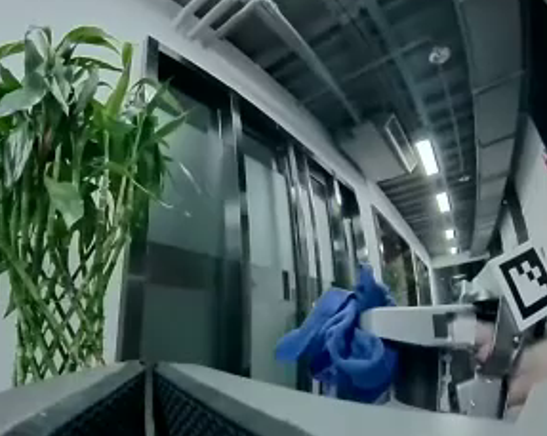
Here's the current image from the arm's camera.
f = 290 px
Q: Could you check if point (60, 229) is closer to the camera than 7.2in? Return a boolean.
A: false
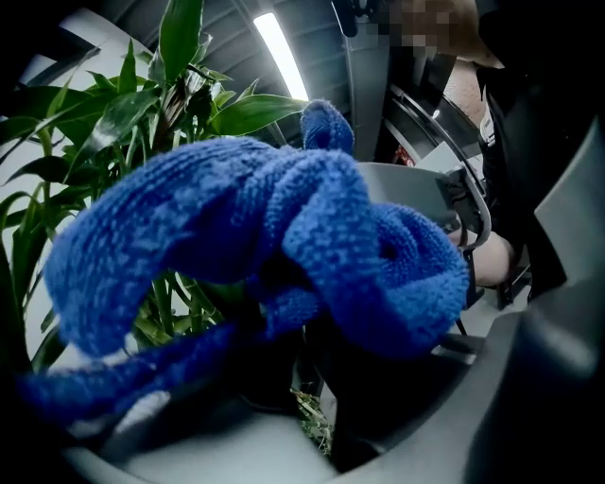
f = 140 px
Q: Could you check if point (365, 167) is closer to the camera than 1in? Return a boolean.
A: false
